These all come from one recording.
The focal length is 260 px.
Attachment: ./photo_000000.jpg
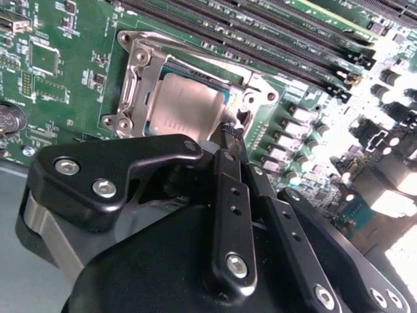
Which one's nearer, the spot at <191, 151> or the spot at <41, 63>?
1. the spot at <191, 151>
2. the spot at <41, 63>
1

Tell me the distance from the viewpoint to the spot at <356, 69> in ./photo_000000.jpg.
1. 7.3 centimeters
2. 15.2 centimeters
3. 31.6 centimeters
2

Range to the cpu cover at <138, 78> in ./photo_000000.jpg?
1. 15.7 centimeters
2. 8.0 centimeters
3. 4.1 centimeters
1

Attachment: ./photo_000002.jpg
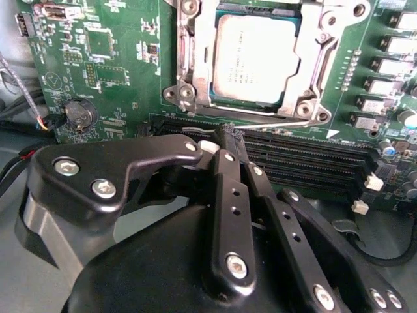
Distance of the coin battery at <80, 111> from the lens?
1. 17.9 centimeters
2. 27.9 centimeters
1

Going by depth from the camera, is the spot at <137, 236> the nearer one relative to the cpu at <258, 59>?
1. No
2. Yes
2

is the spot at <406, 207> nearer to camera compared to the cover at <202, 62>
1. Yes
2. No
2

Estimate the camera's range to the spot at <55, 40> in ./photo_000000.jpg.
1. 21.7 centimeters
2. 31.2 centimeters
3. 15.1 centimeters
3

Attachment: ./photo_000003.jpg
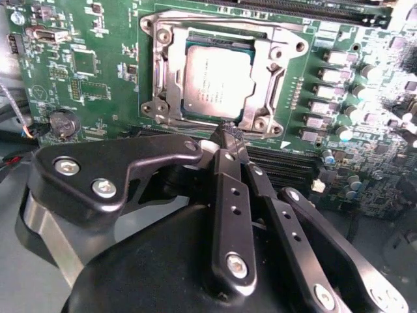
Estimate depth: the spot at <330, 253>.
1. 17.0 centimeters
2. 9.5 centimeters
2

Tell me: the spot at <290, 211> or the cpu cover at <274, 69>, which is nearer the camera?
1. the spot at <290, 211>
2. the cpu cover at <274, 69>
1

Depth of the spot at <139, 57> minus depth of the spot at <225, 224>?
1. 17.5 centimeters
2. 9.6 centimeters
2

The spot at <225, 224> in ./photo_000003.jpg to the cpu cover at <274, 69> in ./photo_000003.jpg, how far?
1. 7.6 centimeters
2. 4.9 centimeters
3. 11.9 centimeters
3

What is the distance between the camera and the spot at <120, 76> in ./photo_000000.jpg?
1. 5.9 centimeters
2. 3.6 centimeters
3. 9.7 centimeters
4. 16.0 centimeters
4

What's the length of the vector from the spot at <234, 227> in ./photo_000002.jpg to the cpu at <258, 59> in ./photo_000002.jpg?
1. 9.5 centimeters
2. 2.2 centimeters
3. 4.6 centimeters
1

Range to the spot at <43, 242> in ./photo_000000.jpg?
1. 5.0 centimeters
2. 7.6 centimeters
2

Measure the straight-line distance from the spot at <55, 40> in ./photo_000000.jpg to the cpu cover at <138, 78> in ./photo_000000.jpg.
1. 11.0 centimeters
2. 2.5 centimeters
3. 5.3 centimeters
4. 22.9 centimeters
3

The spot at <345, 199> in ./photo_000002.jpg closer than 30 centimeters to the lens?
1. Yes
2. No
1

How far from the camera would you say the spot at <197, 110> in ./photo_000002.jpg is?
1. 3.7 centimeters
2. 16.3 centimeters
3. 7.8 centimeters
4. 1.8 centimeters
2

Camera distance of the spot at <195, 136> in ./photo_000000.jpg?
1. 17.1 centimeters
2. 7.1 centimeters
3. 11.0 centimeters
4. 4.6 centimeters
1

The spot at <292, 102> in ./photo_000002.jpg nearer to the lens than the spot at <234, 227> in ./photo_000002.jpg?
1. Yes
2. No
2

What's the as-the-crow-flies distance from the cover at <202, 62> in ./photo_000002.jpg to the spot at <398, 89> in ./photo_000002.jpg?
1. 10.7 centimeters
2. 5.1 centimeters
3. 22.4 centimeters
1

